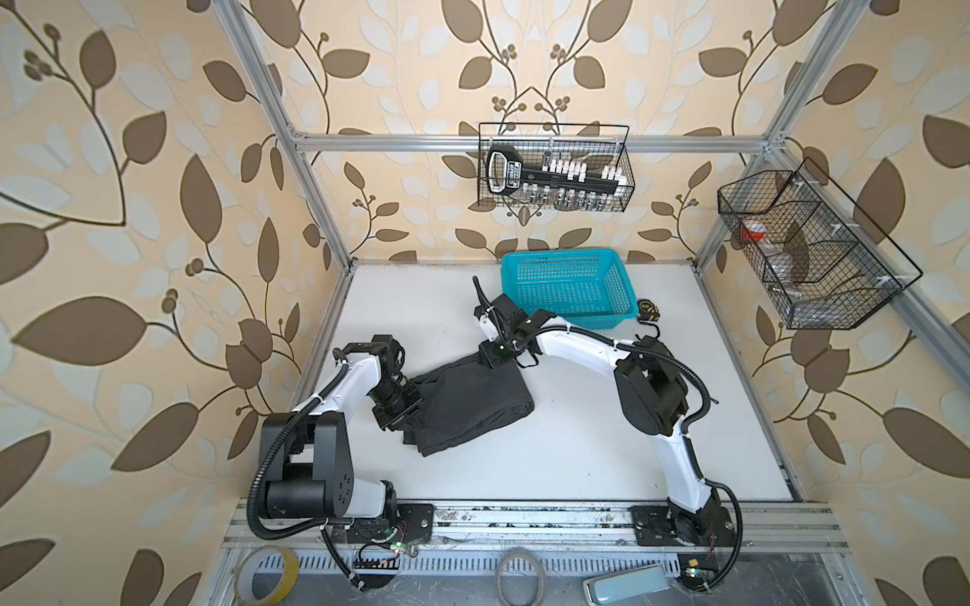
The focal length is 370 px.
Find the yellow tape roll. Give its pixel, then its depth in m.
(245, 574), 0.676 m
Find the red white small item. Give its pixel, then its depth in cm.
(751, 226), 89.2 cm
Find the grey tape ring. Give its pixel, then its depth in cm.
(517, 550), 73.5 cm
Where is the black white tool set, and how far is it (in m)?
(506, 173), 0.866 m
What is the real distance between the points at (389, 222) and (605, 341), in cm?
80.1
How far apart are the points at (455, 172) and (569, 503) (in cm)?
85.6
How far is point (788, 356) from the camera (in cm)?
89.5
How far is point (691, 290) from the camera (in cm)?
117.5
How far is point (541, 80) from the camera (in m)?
0.836
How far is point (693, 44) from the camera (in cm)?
78.7
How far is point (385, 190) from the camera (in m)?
1.056
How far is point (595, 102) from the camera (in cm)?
87.2
